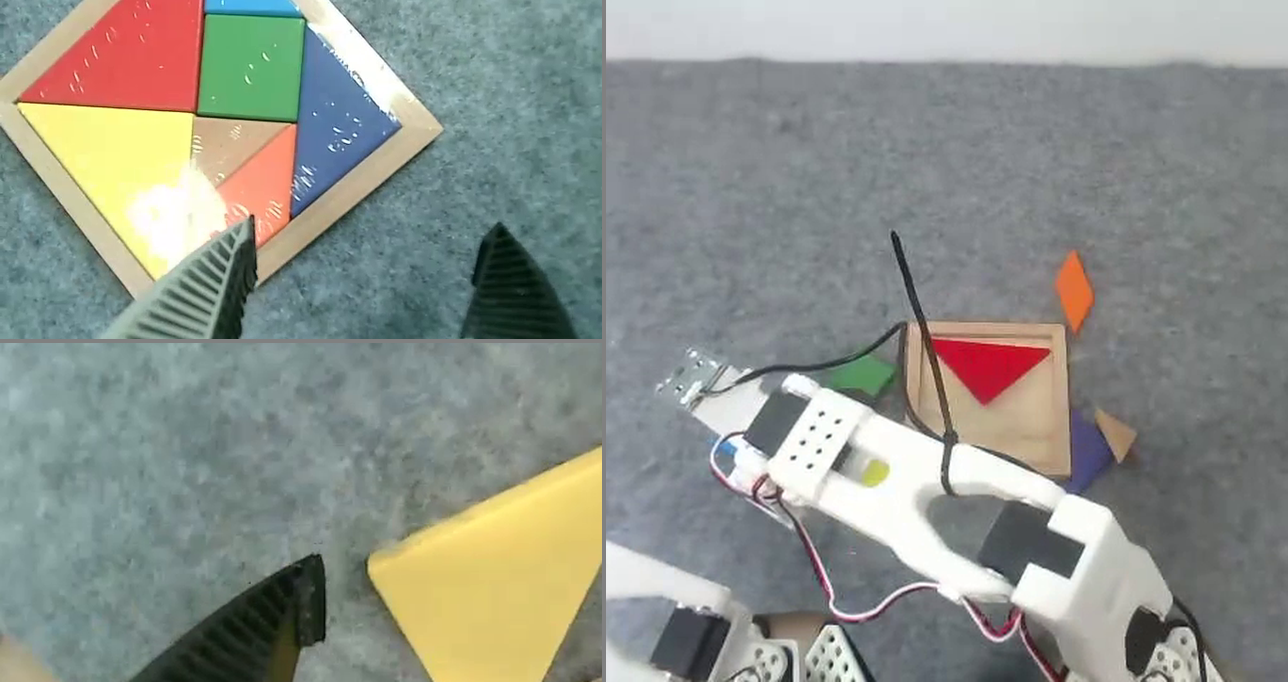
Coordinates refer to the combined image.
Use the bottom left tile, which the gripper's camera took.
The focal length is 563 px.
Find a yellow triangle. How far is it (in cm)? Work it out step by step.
Pixel: (517, 601)
Edge pixels: (431, 527), (580, 603)
Span in pixels = √((580 - 431)² + (603 - 527)²) = 167 px
Real span ≈ 4.2 cm
Distance from the camera = focal length · real span / span in pixels = 563 · 4.2 / 167 = 14.2 cm
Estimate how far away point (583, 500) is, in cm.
13.2
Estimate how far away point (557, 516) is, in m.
0.13
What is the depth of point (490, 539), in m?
0.14
